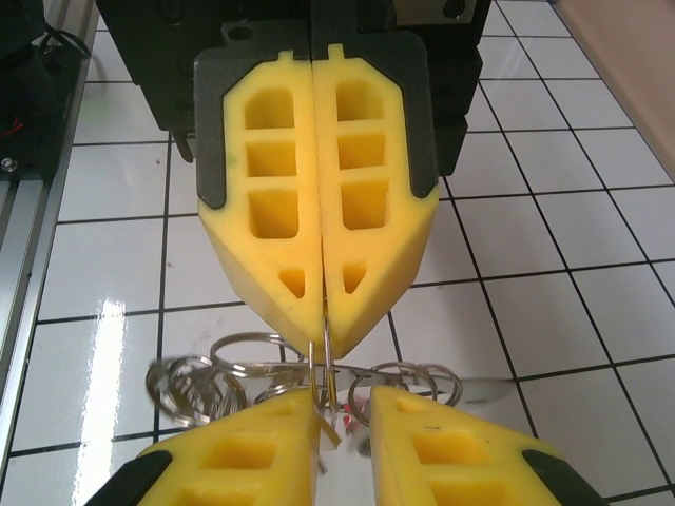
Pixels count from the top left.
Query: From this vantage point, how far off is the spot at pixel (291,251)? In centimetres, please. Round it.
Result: 8 centimetres
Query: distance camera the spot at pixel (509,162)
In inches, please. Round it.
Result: 20 inches
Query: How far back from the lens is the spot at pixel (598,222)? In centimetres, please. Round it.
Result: 47 centimetres
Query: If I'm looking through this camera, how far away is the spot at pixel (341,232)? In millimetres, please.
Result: 85 millimetres
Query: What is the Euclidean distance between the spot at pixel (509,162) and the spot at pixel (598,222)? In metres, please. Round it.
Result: 0.12 metres
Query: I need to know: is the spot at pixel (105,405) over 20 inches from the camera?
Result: no
